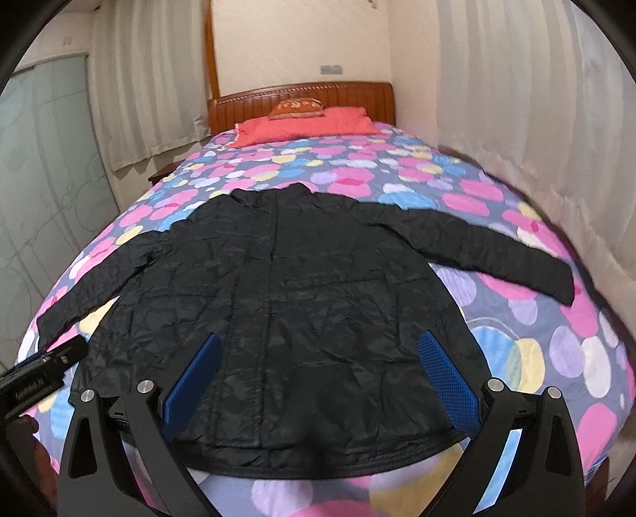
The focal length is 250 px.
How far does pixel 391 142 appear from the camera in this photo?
1.12m

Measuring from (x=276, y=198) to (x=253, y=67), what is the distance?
5.529 feet

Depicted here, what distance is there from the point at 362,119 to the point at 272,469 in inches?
67.31

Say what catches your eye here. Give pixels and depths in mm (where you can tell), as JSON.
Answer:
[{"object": "wooden headboard", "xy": [302, 97]}, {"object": "bright cover", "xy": [516, 358], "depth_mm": 232}, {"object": "wall", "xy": [414, 66], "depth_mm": 1039}, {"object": "red pillow", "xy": [306, 125], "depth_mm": 1322}]

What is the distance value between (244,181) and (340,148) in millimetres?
489

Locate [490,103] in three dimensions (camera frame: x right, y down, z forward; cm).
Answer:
(57.5, -55.5, 54.2)

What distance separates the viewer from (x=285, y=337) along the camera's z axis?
278 millimetres

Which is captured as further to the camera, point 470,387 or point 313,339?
point 313,339

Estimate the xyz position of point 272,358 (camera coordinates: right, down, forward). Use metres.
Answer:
(-0.055, 0.102, 0.255)

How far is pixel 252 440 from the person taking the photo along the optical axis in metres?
0.18

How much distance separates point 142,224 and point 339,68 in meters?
1.79

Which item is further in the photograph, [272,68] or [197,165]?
[272,68]

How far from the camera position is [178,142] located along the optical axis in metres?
1.65

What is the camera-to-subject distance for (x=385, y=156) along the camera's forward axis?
0.90m

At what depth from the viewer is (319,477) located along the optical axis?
166 millimetres

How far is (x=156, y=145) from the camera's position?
1584 mm

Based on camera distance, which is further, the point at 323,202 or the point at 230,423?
the point at 323,202

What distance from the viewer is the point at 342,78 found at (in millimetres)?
1503
